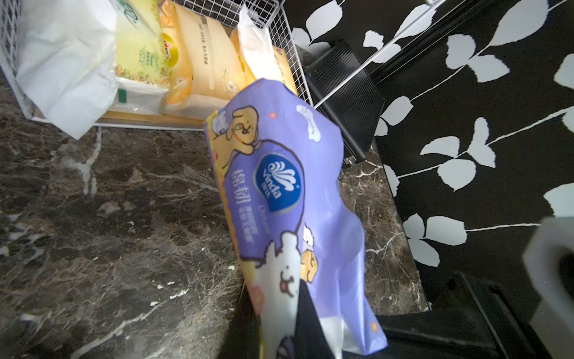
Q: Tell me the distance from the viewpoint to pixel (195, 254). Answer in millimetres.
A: It's about 222 millimetres away.
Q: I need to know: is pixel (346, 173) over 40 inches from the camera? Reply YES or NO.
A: NO
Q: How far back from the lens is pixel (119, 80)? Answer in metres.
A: 0.171 metres from the camera.
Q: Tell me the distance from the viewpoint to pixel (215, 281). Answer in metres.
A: The depth is 0.226 metres.
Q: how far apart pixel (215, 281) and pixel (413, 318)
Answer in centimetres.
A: About 20.7 centimetres apart.
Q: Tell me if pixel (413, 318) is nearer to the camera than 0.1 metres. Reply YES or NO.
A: YES
